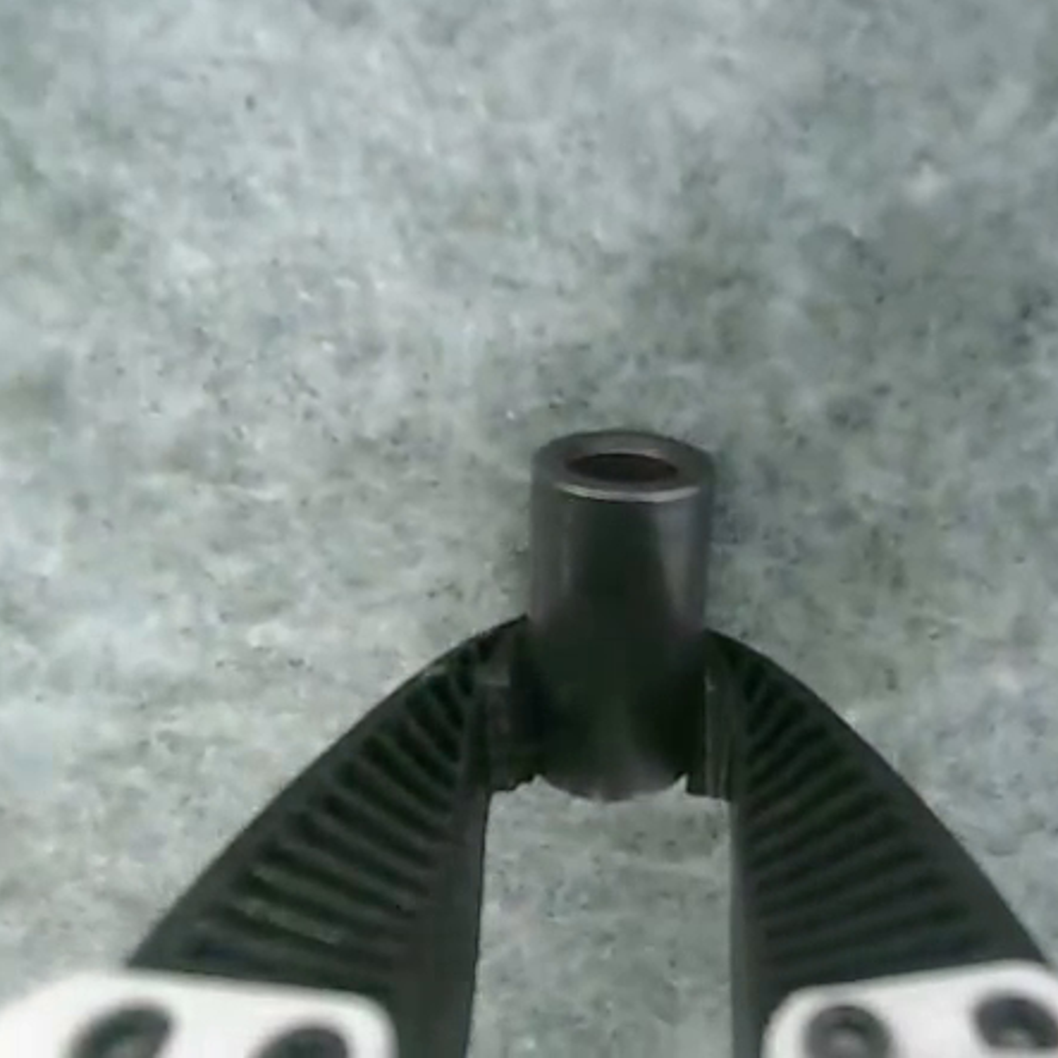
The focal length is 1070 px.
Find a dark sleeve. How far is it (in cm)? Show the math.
Pixel: (619, 569)
Edges: (605, 799), (622, 431)
Size in the image = sqrt((622 - 605)^2 + (799 - 431)^2) = 368 px
True size: about 4.0 cm
Depth = focal length * true size / size in the image = 1070 * 4.0 / 368 = 11.6 cm
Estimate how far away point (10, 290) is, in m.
0.118
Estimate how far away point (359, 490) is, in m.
0.124
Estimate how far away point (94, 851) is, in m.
0.135
